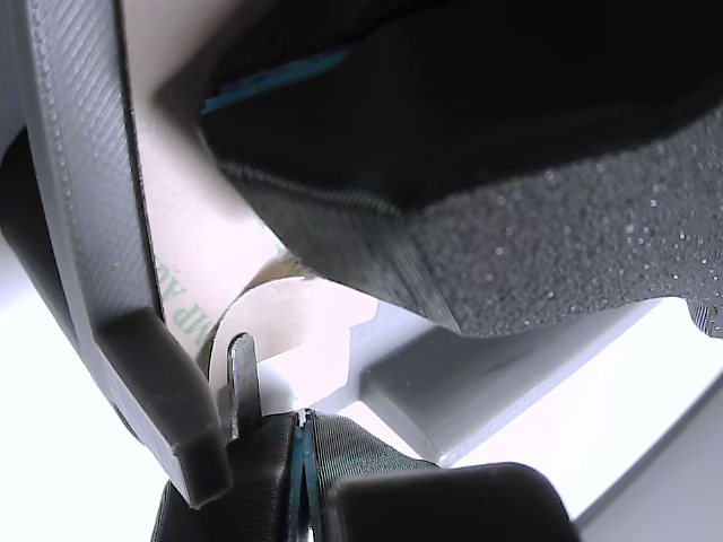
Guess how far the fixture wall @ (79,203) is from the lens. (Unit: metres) Around 0.08 metres.
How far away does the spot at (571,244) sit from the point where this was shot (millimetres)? Around 67 millimetres.
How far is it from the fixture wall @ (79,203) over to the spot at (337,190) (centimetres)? Around 3 centimetres.
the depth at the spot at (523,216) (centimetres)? Around 6 centimetres.
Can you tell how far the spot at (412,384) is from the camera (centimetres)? Around 13 centimetres.
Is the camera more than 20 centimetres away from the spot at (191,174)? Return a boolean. False
